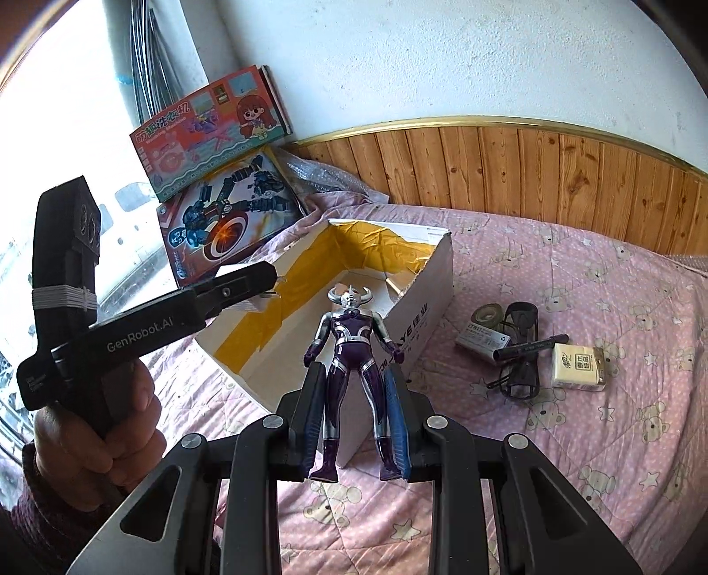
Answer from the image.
Q: Which is further into the scene, the spot at pixel (253, 292) or the spot at pixel (321, 157)?
A) the spot at pixel (321, 157)
B) the spot at pixel (253, 292)
A: A
Q: the depth at the spot at pixel (430, 336)?
A) 0.770 m
B) 1.642 m
C) 0.169 m
D) 0.361 m
A: D
Q: Which of the spot at pixel (159, 379) and the spot at pixel (533, 143) is at the front, depth-wise?
A) the spot at pixel (159, 379)
B) the spot at pixel (533, 143)
A: B
Q: Estimate depth: the spot at pixel (173, 237).
A) 1.310 m
B) 0.689 m
C) 0.362 m
A: B
Q: At what distance from the camera does the spot at pixel (463, 179) appear?
A) 0.565 m
B) 0.340 m
A: A
Q: Distance between the spot at pixel (173, 237) and the spot at pixel (253, 292) please
A) 0.754 m
B) 1.101 m
A: A
Q: The spot at pixel (533, 143) and the spot at pixel (321, 157): distance?
A) 5.764 m
B) 1.309 m
C) 2.747 m
D) 0.624 m
A: D
